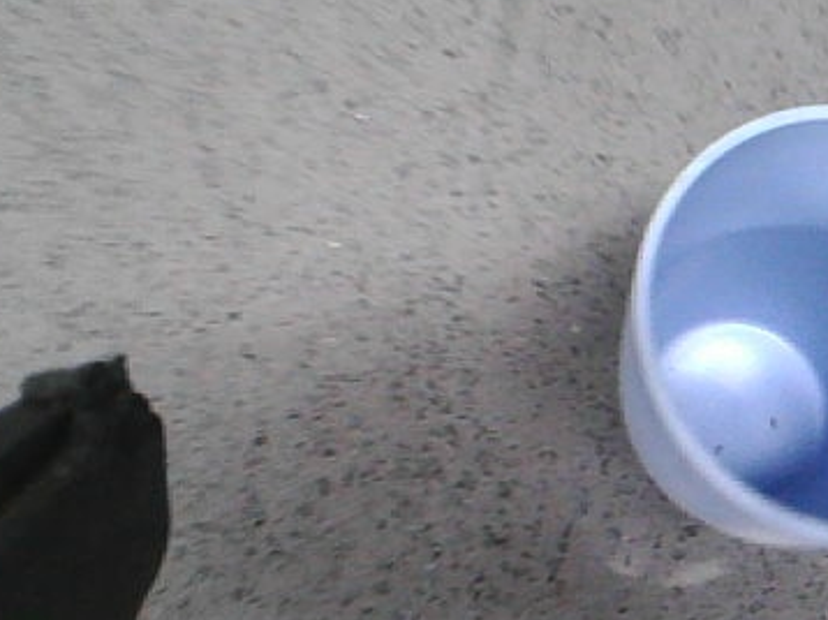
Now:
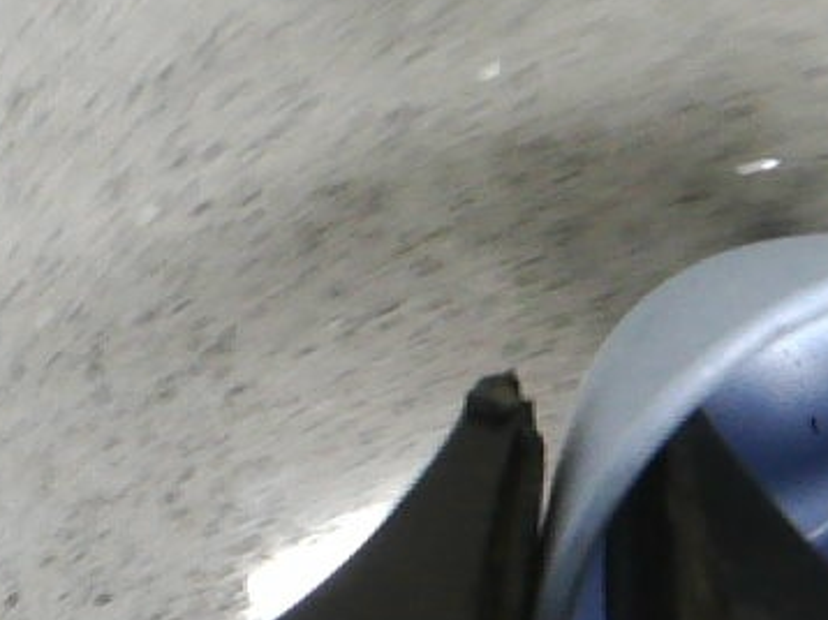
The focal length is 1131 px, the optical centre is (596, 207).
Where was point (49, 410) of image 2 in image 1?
[327, 302]
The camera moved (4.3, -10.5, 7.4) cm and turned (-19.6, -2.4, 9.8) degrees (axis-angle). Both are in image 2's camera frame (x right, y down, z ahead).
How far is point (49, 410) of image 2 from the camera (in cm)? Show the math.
In image 1: (327, 302)
Lens distortion: small
With the camera's turn undone = (327, 302) rotated by (19.6, 2.4, -9.8) degrees = (358, -47)
Parallax in y = -47 − 410 = -457 px
Pixels from centre = -47 − 207 = -254 px
Depth = (focal length × move down − pixels from centre × move ahead) / parallax = (1131 × (-10.5) − (-254) × 7.4) / (-457) = (-11875.5 − (-1879.6)) / (-457) = -9995.9 / (-457) = 21.9 cm
